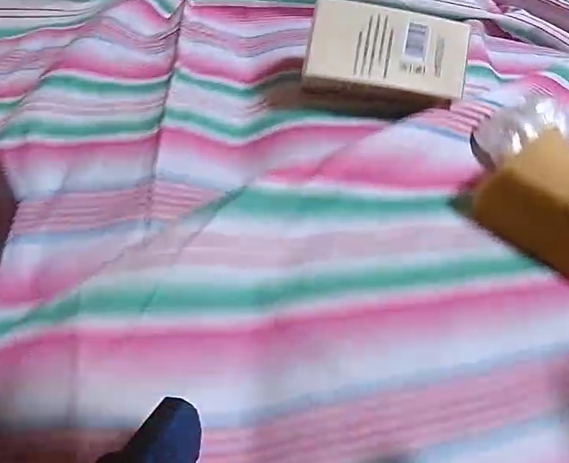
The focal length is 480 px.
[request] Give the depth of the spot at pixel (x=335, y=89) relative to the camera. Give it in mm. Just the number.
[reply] 292
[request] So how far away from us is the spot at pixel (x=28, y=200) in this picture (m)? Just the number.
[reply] 0.247
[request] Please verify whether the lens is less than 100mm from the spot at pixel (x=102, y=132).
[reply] no
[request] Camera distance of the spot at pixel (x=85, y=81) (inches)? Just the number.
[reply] 12.1
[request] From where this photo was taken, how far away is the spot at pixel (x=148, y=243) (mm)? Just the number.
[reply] 211
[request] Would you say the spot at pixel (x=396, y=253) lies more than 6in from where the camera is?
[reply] yes
